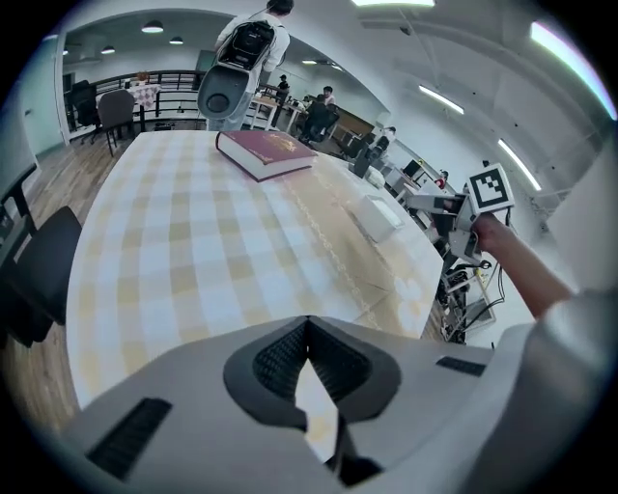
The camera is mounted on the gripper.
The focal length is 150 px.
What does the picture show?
A gripper is held over a table with a checkered cloth, with a thick red book on it, in a busy office-like room.
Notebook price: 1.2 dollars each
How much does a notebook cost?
1.2 dollars
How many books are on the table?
One
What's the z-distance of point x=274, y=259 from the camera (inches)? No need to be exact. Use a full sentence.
From the viewpoint of this photo, point x=274, y=259 is 8 inches away.
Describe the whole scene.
A wide-angle view from a gripper looks across a table covered with a yellow and white checkered cloth, holding a dark red book and a small white box. On the right, a hand holds another gripper device with a black and white square marker on it. Behind the table, people stand or sit among desks and chairs in a room with bright ceiling lights.
